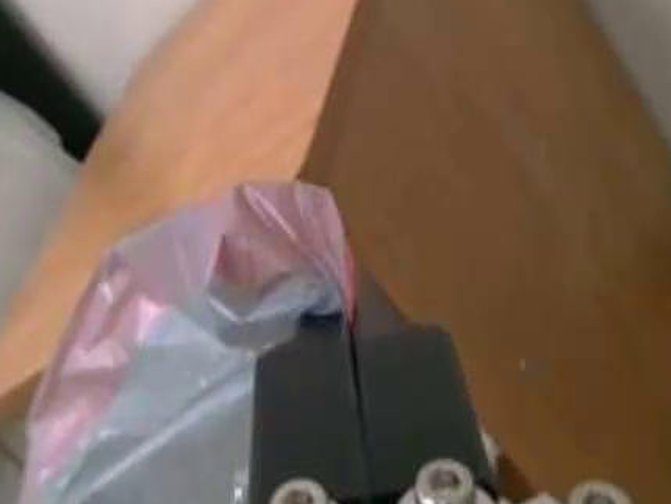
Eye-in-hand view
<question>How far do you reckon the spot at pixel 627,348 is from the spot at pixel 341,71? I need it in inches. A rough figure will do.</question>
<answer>10</answer>
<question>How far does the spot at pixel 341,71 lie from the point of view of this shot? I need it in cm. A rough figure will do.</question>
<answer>34</answer>
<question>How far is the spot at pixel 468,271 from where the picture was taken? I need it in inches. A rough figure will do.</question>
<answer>15</answer>
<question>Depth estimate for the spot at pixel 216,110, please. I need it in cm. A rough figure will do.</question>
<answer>45</answer>
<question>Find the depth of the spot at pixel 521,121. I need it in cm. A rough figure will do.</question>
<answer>46</answer>
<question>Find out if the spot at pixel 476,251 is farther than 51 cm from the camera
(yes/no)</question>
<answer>no</answer>
